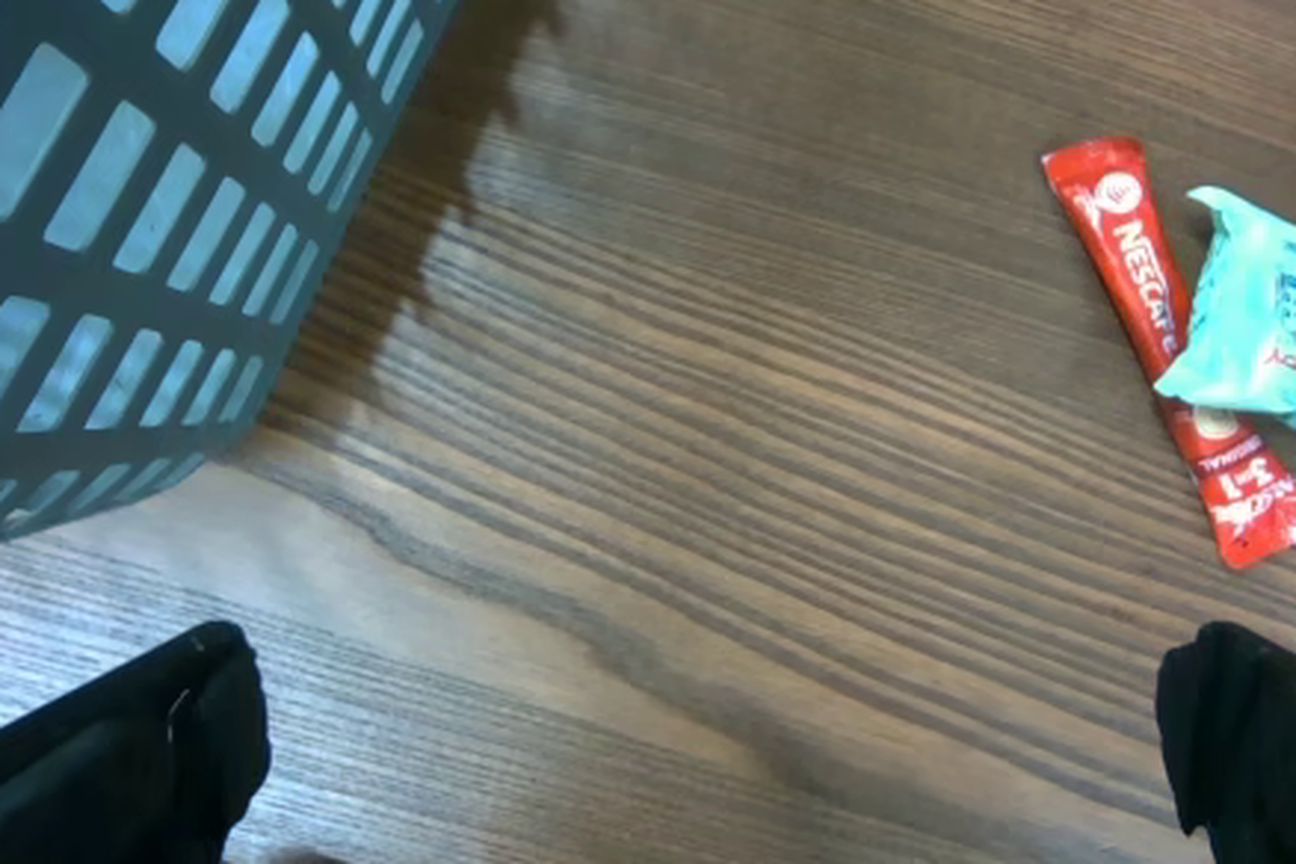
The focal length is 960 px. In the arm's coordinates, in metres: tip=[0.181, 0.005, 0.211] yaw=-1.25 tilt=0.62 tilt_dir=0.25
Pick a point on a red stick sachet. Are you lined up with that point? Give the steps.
Red stick sachet: pixel (1261, 507)
Going straight down, the gripper lands at: (690, 544)
Offset right in the picture: about 0.190 m
Offset up in the picture: about 0.013 m
Picture right, in the arm's axes = (cos(yaw), sin(yaw)) = (cos(-1.25), sin(-1.25)) = (0.315, -0.949)
Picture up, in the arm's axes = (-sin(yaw), cos(yaw)) = (0.949, 0.315)
Move = offset right * picture right + offset up * picture up = 0.190 * (0.315, -0.949) + 0.013 * (0.949, 0.315) = (0.072, -0.176) m
New position = tip + move = (0.181, 0.005) + (0.072, -0.176) = (0.253, -0.171) m
Distance to move = sqrt(0.072^2 + (-0.176)^2) = 0.190 m
Lined up (within 0.02 m)? 0.190 >= 0.02, so no
